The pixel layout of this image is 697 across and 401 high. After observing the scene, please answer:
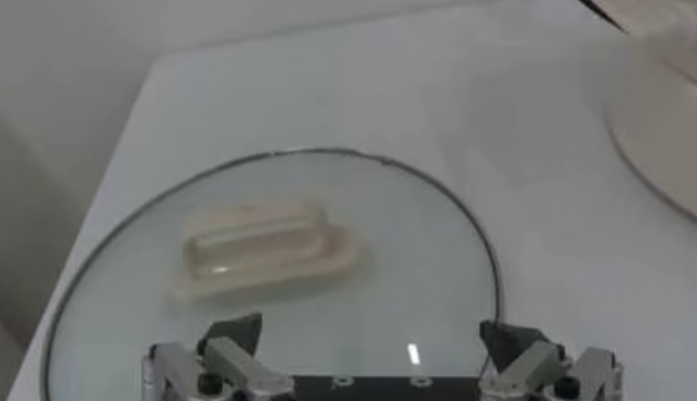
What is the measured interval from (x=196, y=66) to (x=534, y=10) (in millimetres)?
365

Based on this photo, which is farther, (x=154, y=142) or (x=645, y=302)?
(x=154, y=142)

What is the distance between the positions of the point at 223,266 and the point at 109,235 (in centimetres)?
12.7

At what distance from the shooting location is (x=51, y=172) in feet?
2.235

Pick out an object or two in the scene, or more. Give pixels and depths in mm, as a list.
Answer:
- lid (269,248): 307 mm

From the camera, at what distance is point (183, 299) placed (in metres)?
0.329

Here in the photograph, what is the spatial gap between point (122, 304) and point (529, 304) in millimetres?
242

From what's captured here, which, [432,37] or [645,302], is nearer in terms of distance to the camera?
[645,302]

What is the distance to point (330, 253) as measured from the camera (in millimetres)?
310

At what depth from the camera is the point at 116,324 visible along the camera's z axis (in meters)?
0.322

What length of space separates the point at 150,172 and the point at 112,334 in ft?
0.538

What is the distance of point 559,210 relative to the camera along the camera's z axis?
35.2 centimetres

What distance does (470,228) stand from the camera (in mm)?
339

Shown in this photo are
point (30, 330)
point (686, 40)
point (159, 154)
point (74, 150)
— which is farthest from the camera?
point (30, 330)

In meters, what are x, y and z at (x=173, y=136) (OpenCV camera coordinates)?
(-0.156, -0.057, 0.482)

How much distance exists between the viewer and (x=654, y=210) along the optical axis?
0.339m

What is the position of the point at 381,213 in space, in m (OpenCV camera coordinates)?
(0.022, 0.009, 0.361)

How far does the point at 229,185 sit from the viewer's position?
40.5 centimetres
